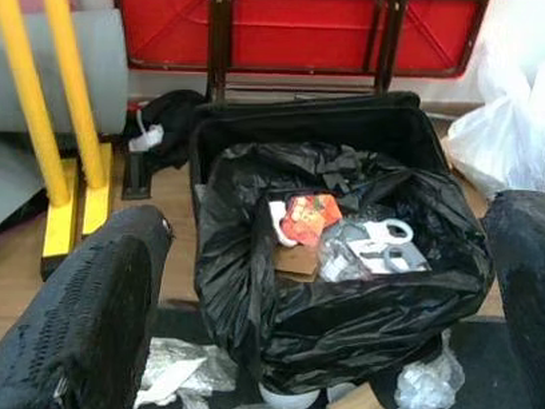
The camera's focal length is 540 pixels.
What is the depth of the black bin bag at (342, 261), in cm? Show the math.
True span ≈ 48.1 cm
Opposite edges: (329, 101), (352, 380)
Span in pixels = √((352 - 329)² + (380 - 101)²) = 280 px
Depth = focal length · true span / span in pixels = 540 · 48.1 / 280 = 92.8 cm
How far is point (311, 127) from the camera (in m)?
1.038
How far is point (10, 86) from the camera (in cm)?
95.1
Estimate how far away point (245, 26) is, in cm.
119.6
